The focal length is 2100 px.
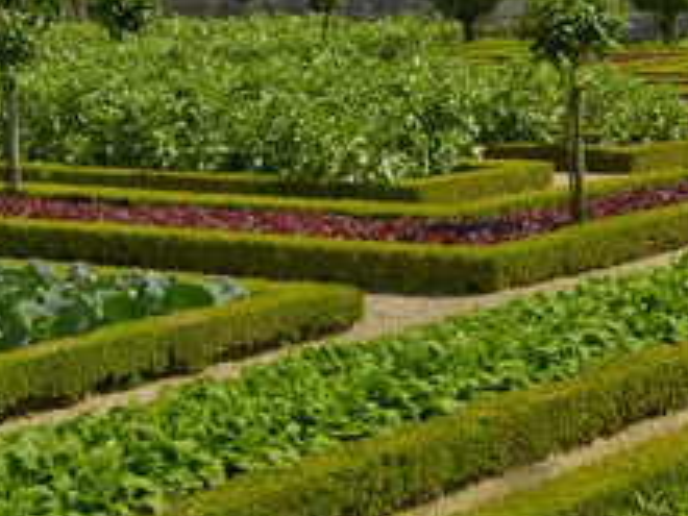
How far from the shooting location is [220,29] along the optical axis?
26815 millimetres

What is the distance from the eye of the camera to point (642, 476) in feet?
24.2

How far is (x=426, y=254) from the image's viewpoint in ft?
40.3

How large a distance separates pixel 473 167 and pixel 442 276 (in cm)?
357

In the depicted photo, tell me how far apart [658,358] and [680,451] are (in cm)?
164

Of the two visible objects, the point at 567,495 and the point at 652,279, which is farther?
the point at 652,279

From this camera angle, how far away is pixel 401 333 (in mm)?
9792

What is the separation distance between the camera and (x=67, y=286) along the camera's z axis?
36.1 ft

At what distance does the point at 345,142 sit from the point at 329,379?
653 centimetres

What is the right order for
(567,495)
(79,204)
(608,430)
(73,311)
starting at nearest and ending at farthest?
1. (567,495)
2. (608,430)
3. (73,311)
4. (79,204)

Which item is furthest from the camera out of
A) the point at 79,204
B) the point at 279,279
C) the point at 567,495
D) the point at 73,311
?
the point at 79,204

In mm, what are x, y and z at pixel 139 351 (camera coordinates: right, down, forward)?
(-962, 439, 10104)

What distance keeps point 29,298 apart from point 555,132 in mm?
7540

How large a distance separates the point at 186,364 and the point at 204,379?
1513mm

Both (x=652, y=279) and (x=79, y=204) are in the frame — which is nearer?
(x=652, y=279)

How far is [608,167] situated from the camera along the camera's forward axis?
1653cm

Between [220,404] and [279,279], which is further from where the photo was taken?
[279,279]

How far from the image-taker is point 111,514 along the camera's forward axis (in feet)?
24.0

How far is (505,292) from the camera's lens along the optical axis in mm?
12148

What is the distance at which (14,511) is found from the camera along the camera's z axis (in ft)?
23.6

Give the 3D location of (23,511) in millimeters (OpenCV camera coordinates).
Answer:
(-1063, 840, 7205)

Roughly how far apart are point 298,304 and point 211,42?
12.6 meters

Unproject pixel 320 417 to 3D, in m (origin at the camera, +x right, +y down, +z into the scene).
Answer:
(-0.09, 0.63, 8.38)
